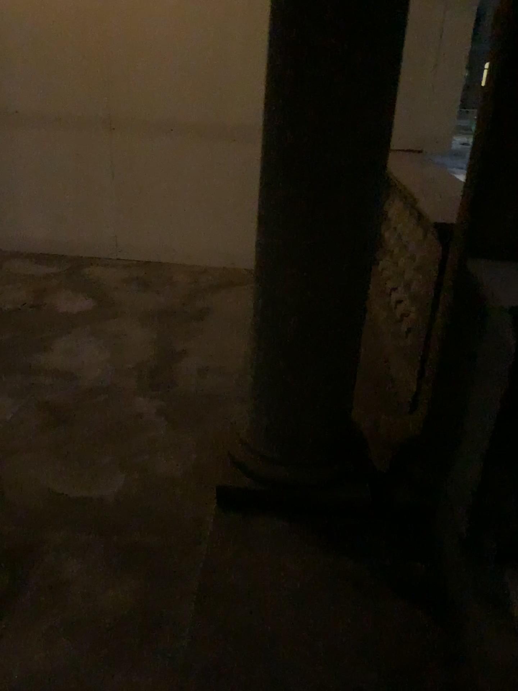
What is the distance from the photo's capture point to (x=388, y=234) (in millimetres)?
3879

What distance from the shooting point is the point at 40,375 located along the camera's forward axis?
9.82ft

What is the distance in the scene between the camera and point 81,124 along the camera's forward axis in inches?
176

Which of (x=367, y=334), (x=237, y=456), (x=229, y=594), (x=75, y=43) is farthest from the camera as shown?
(x=75, y=43)

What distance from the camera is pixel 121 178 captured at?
15.1 ft

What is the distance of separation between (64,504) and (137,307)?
2003mm

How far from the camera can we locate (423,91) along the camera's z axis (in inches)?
162

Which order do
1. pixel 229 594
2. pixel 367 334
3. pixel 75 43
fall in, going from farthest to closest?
pixel 75 43 → pixel 367 334 → pixel 229 594

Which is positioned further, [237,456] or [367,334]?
[367,334]

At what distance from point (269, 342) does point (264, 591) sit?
0.80 m

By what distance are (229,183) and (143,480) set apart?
291 centimetres

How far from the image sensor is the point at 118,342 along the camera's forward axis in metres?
3.41

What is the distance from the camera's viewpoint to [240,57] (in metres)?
4.16

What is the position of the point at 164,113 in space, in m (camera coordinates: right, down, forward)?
(-0.71, -1.72, 4.38)

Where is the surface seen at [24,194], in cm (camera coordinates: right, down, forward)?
(-193, -119, 473)

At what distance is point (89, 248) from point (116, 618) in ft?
12.2

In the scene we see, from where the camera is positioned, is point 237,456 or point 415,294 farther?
point 415,294

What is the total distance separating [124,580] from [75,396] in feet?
3.97

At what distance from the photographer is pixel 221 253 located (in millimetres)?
4781

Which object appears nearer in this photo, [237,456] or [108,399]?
[237,456]

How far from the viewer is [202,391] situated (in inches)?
114

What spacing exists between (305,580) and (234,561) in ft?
0.78

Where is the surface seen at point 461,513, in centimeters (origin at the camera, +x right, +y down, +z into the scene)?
(65, 56, 184)
